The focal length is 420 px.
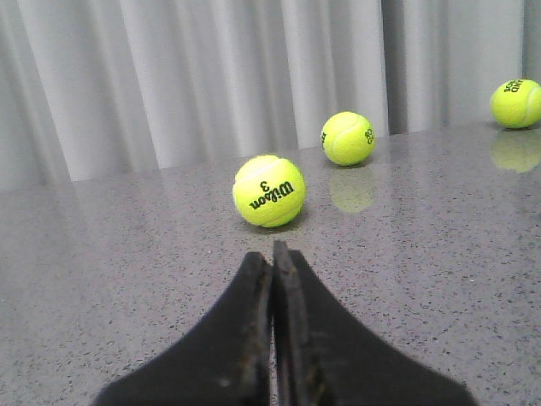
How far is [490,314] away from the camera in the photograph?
246mm

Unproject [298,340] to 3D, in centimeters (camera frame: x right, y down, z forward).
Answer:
(0.5, 2.5, 7.9)

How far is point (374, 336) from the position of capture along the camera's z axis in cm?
7.7

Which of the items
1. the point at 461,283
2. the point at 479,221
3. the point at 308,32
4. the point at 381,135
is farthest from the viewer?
the point at 381,135

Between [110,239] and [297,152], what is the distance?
0.32 meters

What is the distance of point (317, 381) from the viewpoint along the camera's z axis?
6.6 centimetres

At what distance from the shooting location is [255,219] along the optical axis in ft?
1.24

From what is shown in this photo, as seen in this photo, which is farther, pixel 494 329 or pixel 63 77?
pixel 63 77

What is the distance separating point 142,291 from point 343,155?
29.7cm

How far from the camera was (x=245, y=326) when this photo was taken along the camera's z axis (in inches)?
3.13

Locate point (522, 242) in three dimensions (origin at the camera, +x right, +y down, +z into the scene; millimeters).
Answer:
(184, 28, 310)

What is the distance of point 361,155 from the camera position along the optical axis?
52.3 centimetres

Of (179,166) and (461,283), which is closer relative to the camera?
(461,283)

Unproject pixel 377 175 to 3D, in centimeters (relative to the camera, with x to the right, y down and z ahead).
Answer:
(12.6, -3.2, 49.2)

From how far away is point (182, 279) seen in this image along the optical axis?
0.34m

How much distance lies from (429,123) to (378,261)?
425 mm

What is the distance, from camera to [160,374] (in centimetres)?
6.3

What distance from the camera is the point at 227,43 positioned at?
0.60m

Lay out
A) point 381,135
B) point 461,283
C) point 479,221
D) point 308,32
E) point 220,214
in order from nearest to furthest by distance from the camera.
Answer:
point 461,283
point 479,221
point 220,214
point 308,32
point 381,135

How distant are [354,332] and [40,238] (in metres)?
0.48

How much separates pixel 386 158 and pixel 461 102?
0.23 meters

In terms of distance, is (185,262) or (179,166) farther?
(179,166)

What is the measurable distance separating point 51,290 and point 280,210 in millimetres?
203
